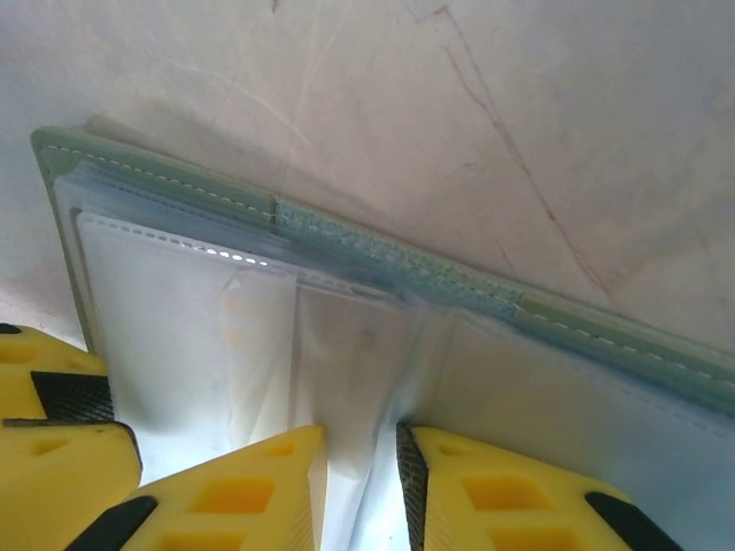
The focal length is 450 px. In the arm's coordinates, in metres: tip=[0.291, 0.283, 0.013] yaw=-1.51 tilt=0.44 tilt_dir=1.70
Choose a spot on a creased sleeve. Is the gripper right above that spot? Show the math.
Creased sleeve: at (357, 346)
Going straight down, the gripper lands at: (369, 447)
Error right in the picture ~ -0.001 m
Error up in the picture ~ 0.025 m
Picture right, in the arm's axes = (cos(yaw), sin(yaw)) = (cos(-1.51), sin(-1.51)) = (0.061, -0.998)
Picture up, in the arm's axes = (-sin(yaw), cos(yaw)) = (0.998, 0.061)
Move = error right * picture right + error up * picture up = -0.001 * (0.061, -0.998) + 0.025 * (0.998, 0.061) = (0.025, 0.003) m
Target = tip + move = (0.291, 0.283) + (0.025, 0.003) = (0.316, 0.286) m
Distance to move = sqrt(0.025**2 + 0.003**2) = 0.025 m
Lined up (within 0.02 m)? 0.025 >= 0.02, so no
